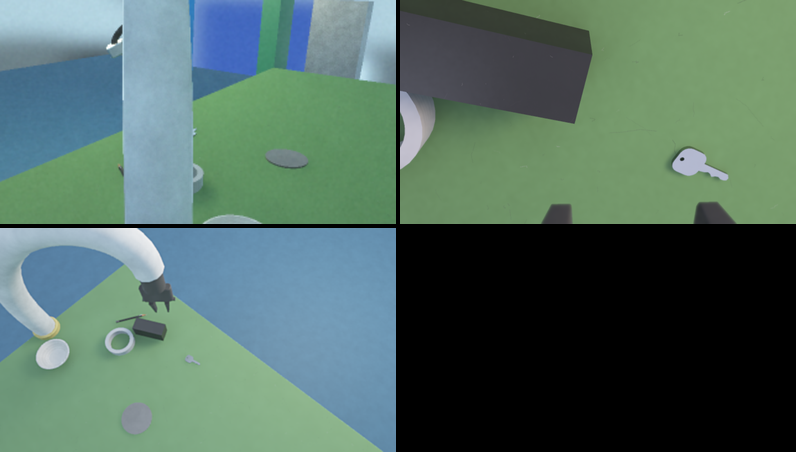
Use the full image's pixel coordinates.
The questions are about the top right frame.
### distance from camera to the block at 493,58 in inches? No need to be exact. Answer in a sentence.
Its depth is about 7 inches.

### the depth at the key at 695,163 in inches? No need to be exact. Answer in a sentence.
Its depth is about 11 inches.

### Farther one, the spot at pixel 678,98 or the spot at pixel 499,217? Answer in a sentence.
My answer is the spot at pixel 499,217.

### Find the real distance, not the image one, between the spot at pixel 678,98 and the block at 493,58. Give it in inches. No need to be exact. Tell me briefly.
Best guess: 6 inches.

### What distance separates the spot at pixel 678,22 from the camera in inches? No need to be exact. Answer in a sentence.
I'd say 9 inches.

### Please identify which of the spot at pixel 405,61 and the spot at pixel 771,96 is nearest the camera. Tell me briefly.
the spot at pixel 405,61

